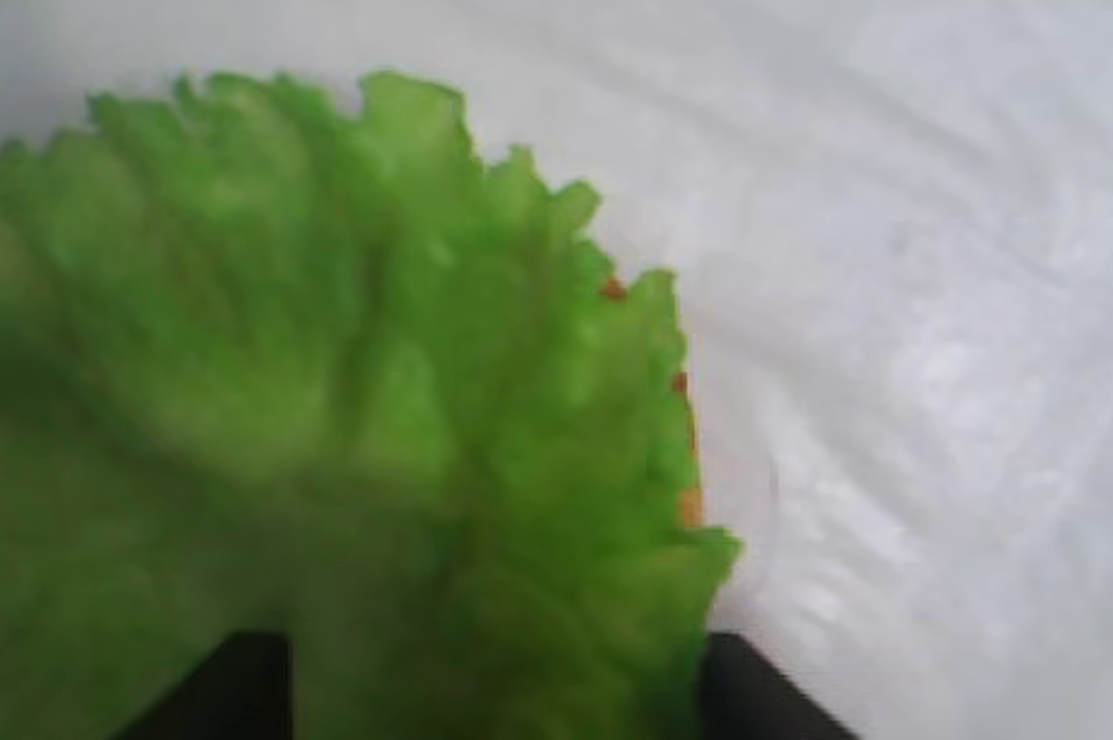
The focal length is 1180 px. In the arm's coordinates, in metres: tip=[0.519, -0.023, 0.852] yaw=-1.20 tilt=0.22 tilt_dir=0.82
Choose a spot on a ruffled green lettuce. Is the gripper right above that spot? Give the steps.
Ruffled green lettuce: at (240, 356)
Where the gripper would land: (499, 669)
Gap right in the picture: about -0.030 m
Gap up in the picture: about 0.033 m
Picture right, in the arm's axes = (cos(yaw), sin(yaw)) = (cos(-1.20), sin(-1.20)) = (0.362, -0.932)
Picture up, in the arm's axes = (-sin(yaw), cos(yaw)) = (0.932, 0.362)
Move = gap right * picture right + gap up * picture up = -0.030 * (0.362, -0.932) + 0.033 * (0.932, 0.362) = (0.020, 0.040) m
Target = tip + move = (0.519, -0.023) + (0.020, 0.040) = (0.539, 0.017) m
Distance to move = sqrt(0.020^2 + 0.040^2) = 0.045 m
Lined up (within 0.02 m)? 0.045 >= 0.02, so no
